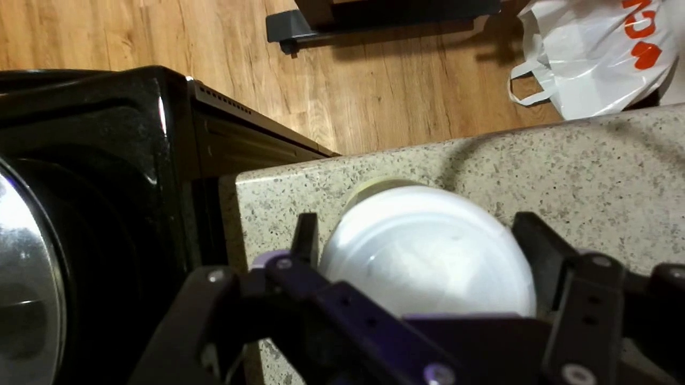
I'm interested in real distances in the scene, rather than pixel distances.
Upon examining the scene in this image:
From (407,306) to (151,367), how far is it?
0.09 metres

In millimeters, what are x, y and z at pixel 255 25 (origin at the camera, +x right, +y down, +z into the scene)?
(-287, -536, 1252)

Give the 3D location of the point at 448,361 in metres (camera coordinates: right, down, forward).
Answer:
(0.019, 0.031, 0.072)

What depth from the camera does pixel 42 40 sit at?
4.431 ft

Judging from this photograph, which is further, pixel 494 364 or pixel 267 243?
pixel 267 243

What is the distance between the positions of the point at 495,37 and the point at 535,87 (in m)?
0.19

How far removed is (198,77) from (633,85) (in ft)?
3.98

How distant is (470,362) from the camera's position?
0.08 metres

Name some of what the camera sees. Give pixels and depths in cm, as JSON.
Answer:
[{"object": "wooden floor", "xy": [374, 101], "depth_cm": 120.7}, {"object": "white plastic bag", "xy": [604, 64], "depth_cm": 95.1}]

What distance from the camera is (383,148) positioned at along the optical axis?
1204 mm

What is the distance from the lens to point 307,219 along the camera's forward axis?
0.497 feet

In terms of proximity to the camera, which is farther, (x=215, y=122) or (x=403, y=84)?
(x=403, y=84)

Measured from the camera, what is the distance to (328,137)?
1227mm

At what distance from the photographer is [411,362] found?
7.2 cm

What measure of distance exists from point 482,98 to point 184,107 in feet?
3.30

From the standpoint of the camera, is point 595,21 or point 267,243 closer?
point 267,243

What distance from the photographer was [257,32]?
125.1cm

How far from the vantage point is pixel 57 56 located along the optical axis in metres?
1.34
